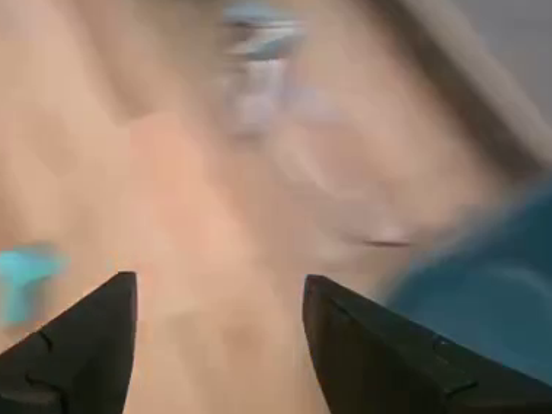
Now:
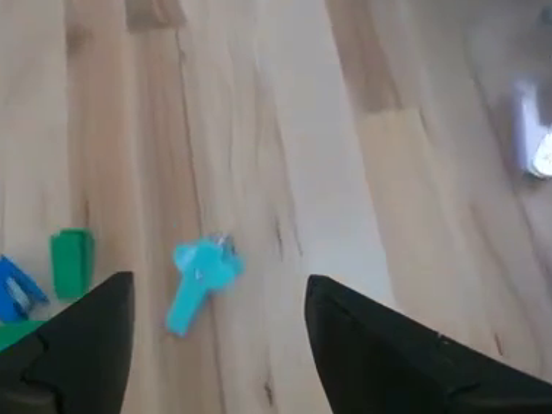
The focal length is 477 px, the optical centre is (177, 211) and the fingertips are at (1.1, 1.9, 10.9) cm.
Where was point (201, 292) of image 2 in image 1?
[20, 290]
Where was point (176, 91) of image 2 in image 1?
out of view
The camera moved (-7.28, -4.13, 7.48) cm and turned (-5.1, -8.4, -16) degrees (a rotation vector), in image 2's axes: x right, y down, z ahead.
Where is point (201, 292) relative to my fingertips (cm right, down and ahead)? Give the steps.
Same point in image 1: (20, 290)
Lens distortion: small
Without the rotation = (20, 290) rotated by (5.1, 8.4, 16) degrees = (85, 211)
Parallax in x = 85 - 201 = -116 px
Pixels from centre = 85 - 177 = -92 px
Depth = (focal length × move right - pixels from centre × move ahead) / parallax = (477 × (-7.28) - (-92) × 7.48) / (-116) = (-3472.56 - (-688.16)) / (-116) = -2784.4 / (-116) = 24.0 cm
Right of the camera = (x - centre x) × depth / focal length = (201 - 177) × 24.0 / 477 = 1.2 cm
Down from the camera = (y - centre y) × depth / focal length = (292 - 211) × 24.0 / 477 = 4.1 cm
From the fingertips = (right, down, depth) - fingertips = (1.2, 4.1, 24.0) - (1.1, 1.9, 10.9) = (0.1, 2.2, 13.1) cm
Between the fingers? no
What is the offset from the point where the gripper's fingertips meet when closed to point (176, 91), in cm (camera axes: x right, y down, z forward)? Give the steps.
Same point in image 1: out of view, so can't triangulate
Depth ≈ 30.3 cm
Right of the camera = (x - centre x) × depth / focal length = (176 - 177) × 30.3 / 477 = -0.1 cm
Down from the camera = (y - centre y) × depth / focal length = (91 - 211) × 30.3 / 477 = -7.6 cm
From the fingertips = (right, down, depth) - fingertips = (-0.1, -7.6, 30.3) - (1.1, 1.9, 10.9) = (-1.2, -9.5, 19.4) cm
Between the fingers? no
